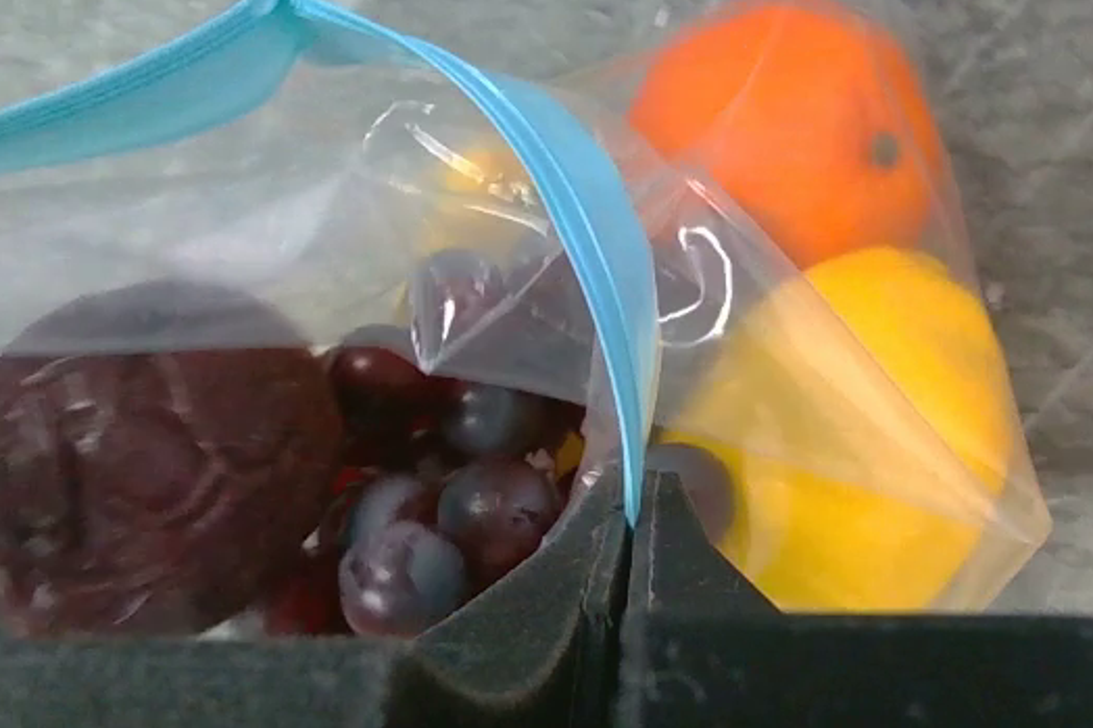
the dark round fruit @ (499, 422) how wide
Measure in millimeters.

Approximately 14 millimeters

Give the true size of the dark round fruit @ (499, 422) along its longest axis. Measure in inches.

Approximately 1 inch

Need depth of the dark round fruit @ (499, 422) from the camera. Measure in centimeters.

Approximately 19 centimeters

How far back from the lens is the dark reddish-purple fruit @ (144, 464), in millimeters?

Approximately 152 millimeters

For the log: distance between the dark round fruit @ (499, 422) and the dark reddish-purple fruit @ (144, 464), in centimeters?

Approximately 6 centimeters

